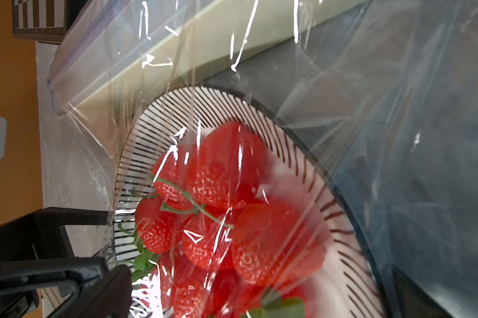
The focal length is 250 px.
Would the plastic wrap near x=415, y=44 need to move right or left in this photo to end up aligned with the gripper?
Left
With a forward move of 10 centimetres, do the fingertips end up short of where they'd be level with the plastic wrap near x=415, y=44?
No
